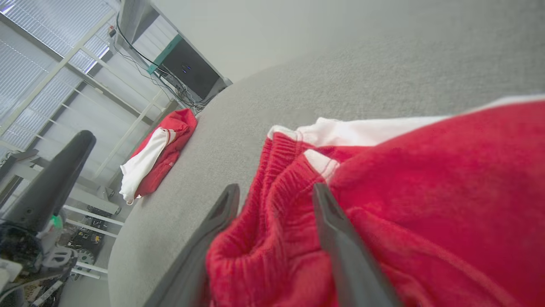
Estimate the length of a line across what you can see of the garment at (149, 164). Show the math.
Actual span ~ 20.7 cm
Endpoints: (122, 195), (194, 116)
Span in pixels = sqrt((194 - 122)**2 + (195 - 116)**2) = 107 px
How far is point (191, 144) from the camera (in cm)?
38.1
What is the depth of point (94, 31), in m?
2.277
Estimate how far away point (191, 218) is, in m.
0.232
